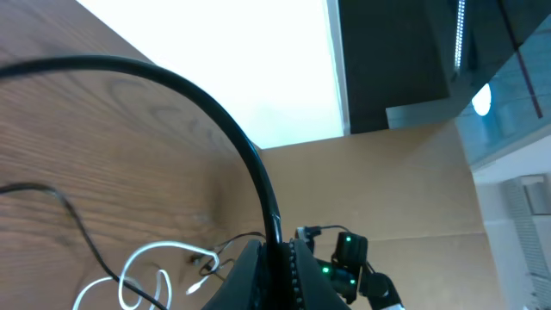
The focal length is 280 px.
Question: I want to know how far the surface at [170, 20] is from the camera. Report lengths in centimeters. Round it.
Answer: From the lens, the surface at [170, 20] is about 47 centimeters away.

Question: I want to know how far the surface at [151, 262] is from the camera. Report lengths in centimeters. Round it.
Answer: From the lens, the surface at [151, 262] is about 50 centimeters away.

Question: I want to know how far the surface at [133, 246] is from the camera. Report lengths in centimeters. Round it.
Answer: From the lens, the surface at [133, 246] is about 46 centimeters away.

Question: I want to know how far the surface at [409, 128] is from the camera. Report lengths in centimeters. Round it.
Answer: From the lens, the surface at [409, 128] is about 106 centimeters away.

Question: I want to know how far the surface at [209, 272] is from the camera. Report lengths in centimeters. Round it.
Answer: From the lens, the surface at [209, 272] is about 67 centimeters away.

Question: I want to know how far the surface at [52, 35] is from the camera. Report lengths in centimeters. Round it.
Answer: From the lens, the surface at [52, 35] is about 37 centimeters away.

